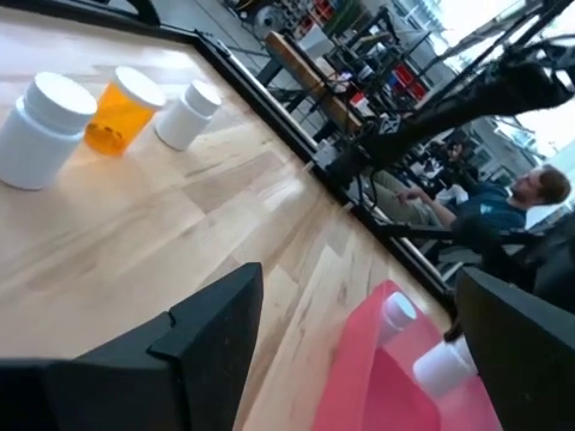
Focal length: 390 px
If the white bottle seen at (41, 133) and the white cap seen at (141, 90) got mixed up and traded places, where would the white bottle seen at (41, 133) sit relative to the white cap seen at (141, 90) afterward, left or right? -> right
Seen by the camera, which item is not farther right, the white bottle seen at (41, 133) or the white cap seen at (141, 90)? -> the white bottle
